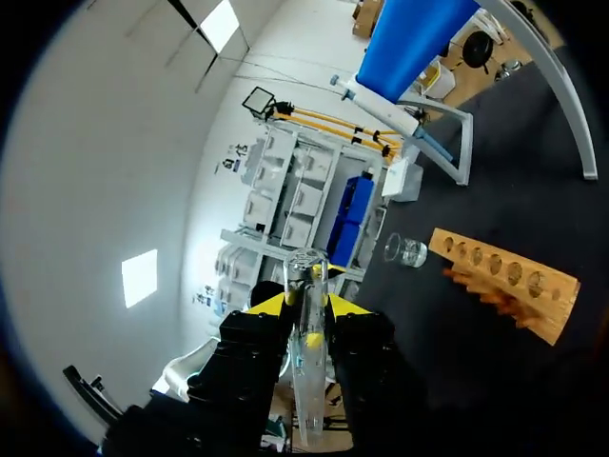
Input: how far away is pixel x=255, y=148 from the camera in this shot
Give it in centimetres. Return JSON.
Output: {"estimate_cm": 230}
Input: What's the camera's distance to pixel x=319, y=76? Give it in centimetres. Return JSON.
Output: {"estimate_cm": 216}
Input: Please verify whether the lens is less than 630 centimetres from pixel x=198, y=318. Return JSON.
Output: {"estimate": true}
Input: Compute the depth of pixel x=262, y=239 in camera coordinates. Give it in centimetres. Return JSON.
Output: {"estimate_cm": 202}
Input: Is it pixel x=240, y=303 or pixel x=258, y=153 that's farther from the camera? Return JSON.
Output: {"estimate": "pixel x=258, y=153"}
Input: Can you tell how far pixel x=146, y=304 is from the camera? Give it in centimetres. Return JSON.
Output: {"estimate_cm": 178}
